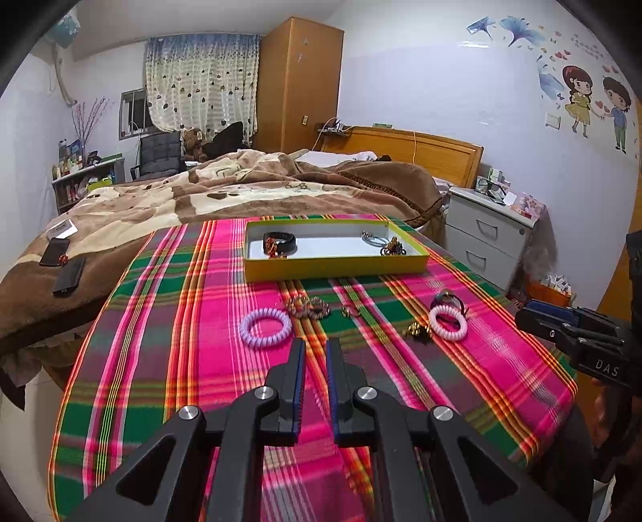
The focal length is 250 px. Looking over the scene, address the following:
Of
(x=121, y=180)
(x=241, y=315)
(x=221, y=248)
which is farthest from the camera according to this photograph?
(x=121, y=180)

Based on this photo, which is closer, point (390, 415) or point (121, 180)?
point (390, 415)

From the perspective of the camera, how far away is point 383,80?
1.43m

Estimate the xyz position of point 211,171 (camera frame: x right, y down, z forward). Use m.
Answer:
(-0.614, -0.628, 1.227)

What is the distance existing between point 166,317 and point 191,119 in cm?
268.6

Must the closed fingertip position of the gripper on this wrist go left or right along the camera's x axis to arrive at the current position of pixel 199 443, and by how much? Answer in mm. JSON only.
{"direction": "left", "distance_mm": 33}

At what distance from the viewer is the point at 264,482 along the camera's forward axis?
0.12 metres

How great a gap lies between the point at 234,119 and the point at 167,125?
75.6 centimetres

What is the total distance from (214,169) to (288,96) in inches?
43.00

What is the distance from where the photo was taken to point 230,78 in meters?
1.88

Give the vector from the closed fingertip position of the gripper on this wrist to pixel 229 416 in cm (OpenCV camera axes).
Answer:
(-2.6, 0.5, -6.9)

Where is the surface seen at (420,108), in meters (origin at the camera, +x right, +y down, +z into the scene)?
(0.702, -1.186, 1.283)

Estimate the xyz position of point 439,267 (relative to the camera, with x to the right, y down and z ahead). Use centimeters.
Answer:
(21.8, -2.4, 40.3)

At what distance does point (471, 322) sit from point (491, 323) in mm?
39

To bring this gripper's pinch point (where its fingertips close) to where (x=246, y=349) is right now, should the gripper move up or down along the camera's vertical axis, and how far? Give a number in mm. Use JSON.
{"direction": "down", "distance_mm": 31}

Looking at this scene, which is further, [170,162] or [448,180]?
[170,162]

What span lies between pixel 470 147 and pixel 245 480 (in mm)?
1569

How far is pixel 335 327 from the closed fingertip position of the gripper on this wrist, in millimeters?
131

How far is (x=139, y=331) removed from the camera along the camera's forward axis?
215 mm

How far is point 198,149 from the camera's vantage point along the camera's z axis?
2010 mm

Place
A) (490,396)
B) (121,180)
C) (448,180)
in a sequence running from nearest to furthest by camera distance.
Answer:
(490,396) → (448,180) → (121,180)

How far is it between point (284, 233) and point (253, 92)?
264.0 cm

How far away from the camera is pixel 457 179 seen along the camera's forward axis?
46.04 inches

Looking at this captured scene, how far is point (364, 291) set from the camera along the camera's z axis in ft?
1.05

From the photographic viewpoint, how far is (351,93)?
174.3 cm

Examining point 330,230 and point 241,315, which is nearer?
point 241,315

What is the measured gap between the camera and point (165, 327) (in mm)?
228
